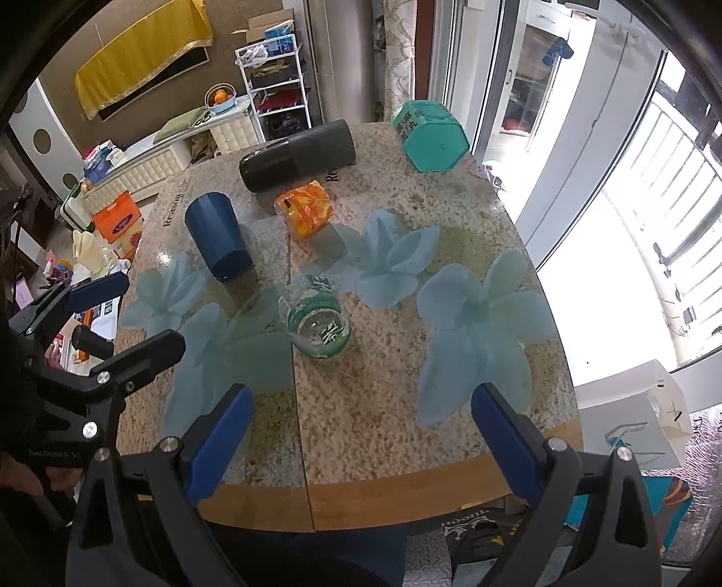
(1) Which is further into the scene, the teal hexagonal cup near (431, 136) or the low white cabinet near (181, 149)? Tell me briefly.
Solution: The low white cabinet is deeper.
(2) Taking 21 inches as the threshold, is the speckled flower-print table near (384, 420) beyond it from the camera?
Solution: No.
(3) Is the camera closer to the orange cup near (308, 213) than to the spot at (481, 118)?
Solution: Yes.
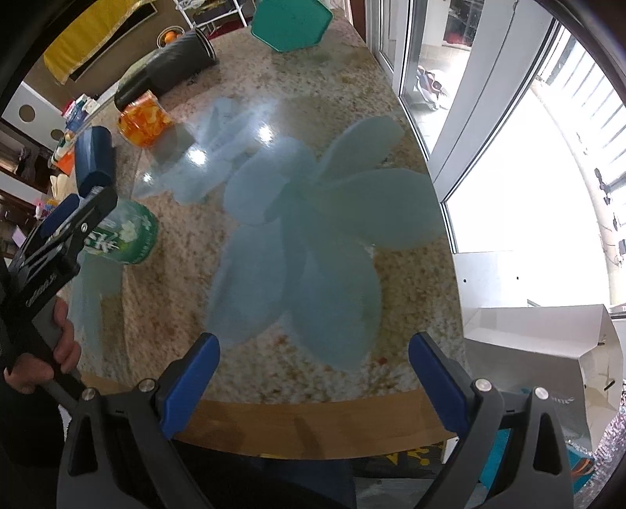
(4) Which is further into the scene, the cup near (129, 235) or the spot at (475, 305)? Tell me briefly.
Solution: The spot at (475, 305) is deeper.
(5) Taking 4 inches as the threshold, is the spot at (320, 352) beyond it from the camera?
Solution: Yes.
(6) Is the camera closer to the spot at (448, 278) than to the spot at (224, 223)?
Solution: Yes.
